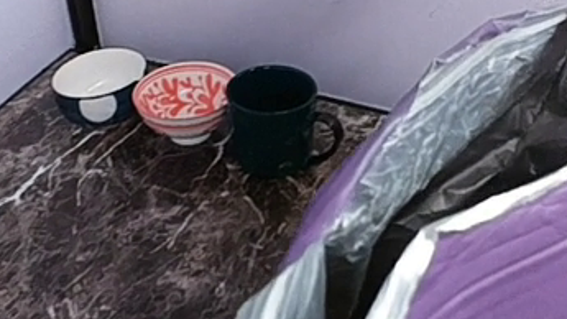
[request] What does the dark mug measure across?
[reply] about 113 mm
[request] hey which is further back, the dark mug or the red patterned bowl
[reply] the red patterned bowl
